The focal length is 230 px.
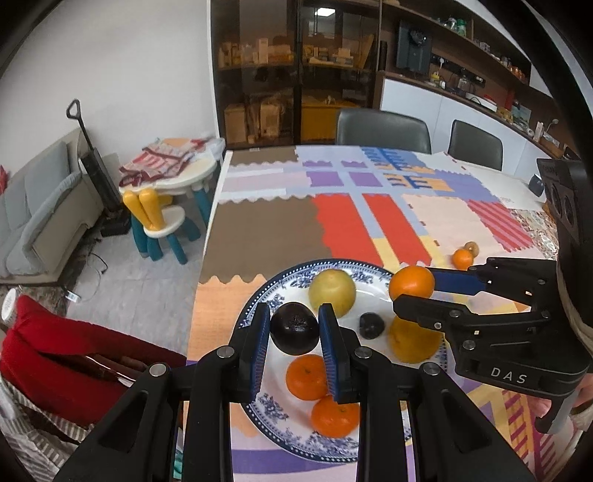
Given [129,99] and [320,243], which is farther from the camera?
[129,99]

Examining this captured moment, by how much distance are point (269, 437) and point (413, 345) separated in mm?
145

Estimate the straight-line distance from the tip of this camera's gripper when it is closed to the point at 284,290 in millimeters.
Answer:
117

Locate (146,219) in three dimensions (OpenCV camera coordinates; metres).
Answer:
(-0.776, -0.172, 1.013)

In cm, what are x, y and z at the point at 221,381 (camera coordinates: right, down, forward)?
(-2.4, 4.2, 6.3)

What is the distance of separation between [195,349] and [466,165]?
0.920m

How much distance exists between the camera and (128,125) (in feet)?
3.665

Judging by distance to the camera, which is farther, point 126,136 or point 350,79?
point 126,136

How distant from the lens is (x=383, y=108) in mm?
947

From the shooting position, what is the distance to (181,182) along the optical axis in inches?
37.61

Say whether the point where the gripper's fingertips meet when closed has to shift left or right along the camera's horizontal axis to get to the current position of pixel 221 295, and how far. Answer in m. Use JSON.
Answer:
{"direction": "left", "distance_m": 0.083}

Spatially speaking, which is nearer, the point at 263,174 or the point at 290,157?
the point at 263,174

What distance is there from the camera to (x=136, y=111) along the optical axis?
1062 mm

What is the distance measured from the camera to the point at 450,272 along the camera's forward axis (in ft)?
0.478

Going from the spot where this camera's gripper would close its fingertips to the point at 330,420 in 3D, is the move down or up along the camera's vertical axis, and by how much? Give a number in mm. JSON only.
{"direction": "down", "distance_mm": 91}

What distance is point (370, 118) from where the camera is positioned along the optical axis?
0.601m

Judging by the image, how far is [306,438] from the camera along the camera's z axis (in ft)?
0.463

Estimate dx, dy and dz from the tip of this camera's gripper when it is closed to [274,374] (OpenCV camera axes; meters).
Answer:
(-0.018, 0.078, 0.057)

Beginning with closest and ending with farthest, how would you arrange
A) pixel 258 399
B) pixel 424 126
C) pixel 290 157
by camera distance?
pixel 258 399
pixel 290 157
pixel 424 126

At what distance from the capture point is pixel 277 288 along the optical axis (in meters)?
0.247

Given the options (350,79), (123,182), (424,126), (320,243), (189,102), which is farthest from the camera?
(189,102)

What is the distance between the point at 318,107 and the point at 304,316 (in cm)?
123.0

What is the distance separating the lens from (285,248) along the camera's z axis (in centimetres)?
30.8

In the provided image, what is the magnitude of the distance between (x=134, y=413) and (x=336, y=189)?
17.04 inches

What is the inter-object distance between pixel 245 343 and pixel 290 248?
22.8 centimetres

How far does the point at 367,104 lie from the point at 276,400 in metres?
1.390

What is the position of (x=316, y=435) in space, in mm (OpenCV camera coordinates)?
(19, 152, 144)
